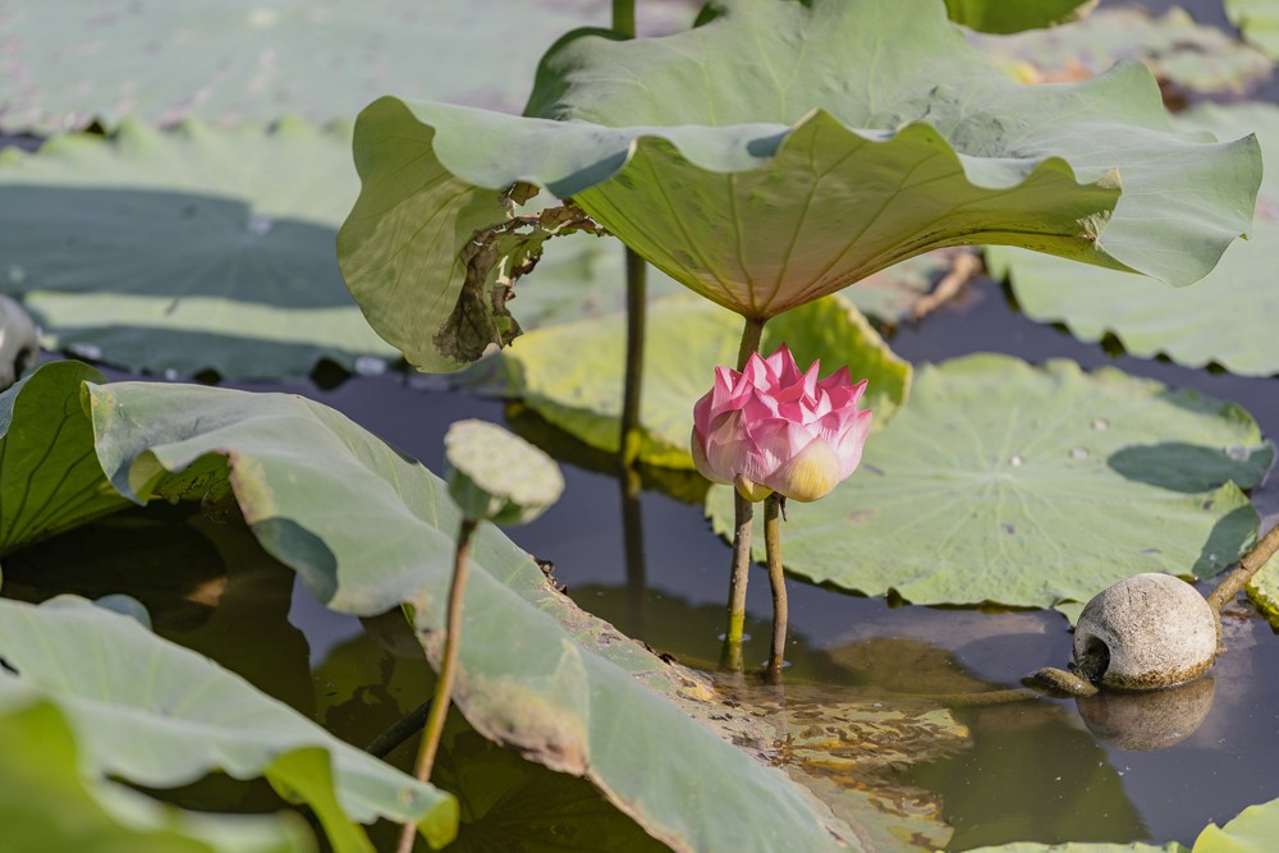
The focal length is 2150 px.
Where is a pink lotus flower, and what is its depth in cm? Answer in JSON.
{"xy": [779, 429], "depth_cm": 143.7}
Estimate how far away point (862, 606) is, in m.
1.769
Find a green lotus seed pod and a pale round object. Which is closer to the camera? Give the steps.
Green lotus seed pod: pixel (498, 473), depth ≈ 110.3 cm
Pale round object: pixel (1146, 633), depth ≈ 161.1 cm
Depths: 110.3 < 161.1
Closer to the camera: green lotus seed pod
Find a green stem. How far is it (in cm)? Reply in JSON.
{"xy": [739, 527], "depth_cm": 158.9}
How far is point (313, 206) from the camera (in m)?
2.352
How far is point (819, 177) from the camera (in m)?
1.413
